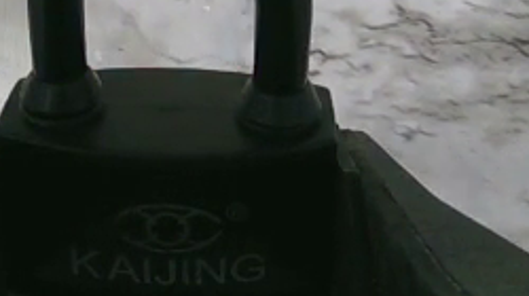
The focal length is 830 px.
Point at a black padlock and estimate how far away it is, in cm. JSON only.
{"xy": [168, 195], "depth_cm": 12.6}
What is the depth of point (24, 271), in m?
0.135
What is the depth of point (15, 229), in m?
0.131
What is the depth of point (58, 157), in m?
0.125
